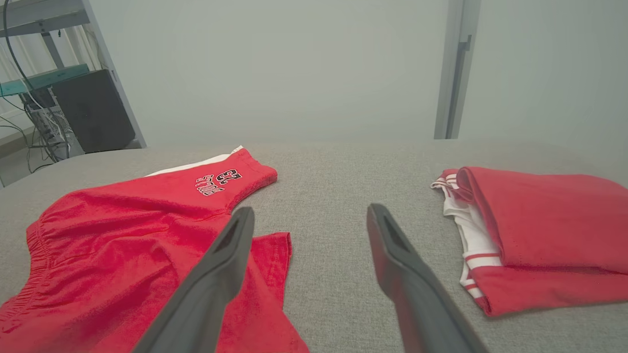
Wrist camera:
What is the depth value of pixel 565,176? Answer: 30.5 centimeters
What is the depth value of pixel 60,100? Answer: 128.8 centimeters
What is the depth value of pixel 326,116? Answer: 83.0 centimeters
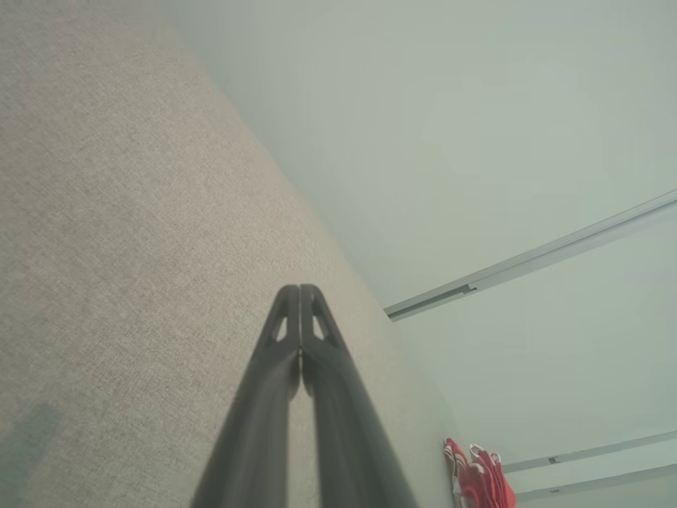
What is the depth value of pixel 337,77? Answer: 69.3 centimeters
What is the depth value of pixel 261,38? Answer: 66.2 centimeters
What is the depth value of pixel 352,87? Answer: 70.2 centimeters
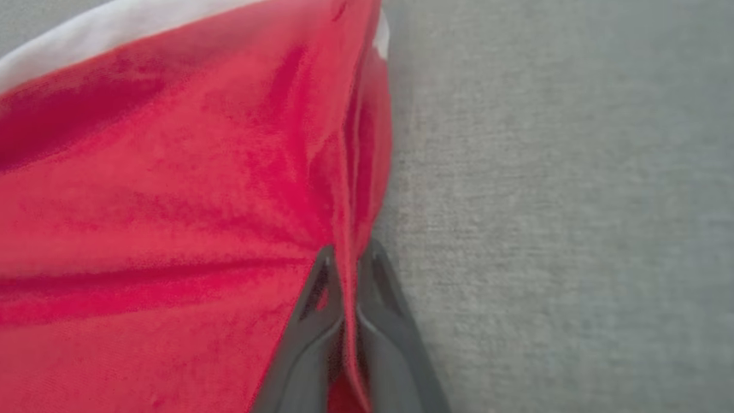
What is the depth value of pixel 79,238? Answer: 11.1 centimeters
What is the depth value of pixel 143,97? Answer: 12.6 centimeters
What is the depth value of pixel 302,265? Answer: 9.8 centimeters
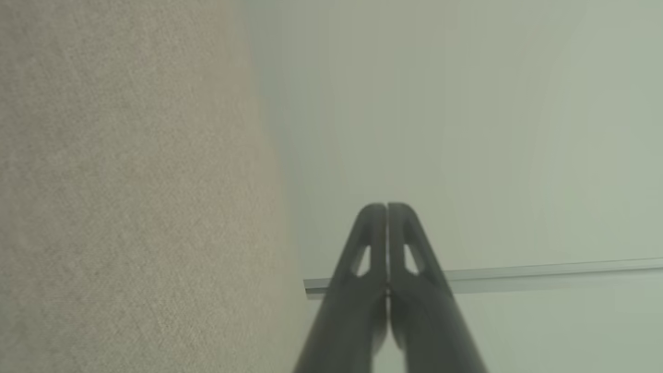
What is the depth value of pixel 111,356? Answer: 21.5 centimeters
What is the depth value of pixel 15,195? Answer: 17.4 centimeters
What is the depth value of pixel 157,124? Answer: 26.0 centimeters
